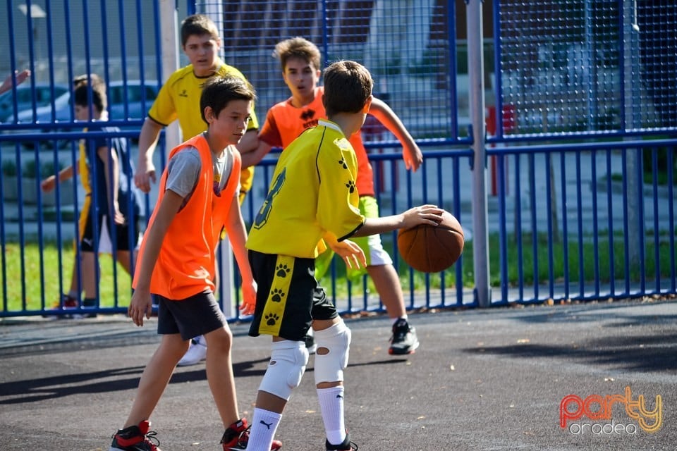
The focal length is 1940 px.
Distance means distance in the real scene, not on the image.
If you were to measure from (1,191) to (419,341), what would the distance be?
11.9 feet

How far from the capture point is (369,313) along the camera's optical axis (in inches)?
622

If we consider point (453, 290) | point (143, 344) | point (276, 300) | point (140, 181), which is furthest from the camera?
point (453, 290)

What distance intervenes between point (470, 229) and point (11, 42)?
12.6m

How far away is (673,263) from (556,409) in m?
6.51

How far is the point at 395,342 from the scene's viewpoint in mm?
12258

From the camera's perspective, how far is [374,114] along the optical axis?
1173cm

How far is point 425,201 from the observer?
51.1 feet

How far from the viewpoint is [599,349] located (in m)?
12.4

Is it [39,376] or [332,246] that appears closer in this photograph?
[332,246]

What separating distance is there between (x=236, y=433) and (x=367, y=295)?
9078 mm

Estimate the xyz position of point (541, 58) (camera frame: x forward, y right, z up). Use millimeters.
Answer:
(15297, 1600, 1322)

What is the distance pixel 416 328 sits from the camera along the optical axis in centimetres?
1436

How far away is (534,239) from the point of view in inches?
617

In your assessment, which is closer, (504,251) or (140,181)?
(140,181)

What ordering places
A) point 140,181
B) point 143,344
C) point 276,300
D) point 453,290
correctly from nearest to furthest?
point 276,300 → point 140,181 → point 143,344 → point 453,290

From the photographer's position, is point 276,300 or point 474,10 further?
point 474,10

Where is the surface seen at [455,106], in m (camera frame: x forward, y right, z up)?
(15.12, 0.92, 0.93)

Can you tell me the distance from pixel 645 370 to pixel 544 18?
476cm

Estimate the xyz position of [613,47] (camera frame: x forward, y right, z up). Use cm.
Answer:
(1545, 219, 142)

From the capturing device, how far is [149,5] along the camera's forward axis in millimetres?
20500

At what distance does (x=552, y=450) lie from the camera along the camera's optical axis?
8242mm

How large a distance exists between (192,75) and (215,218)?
3527 millimetres
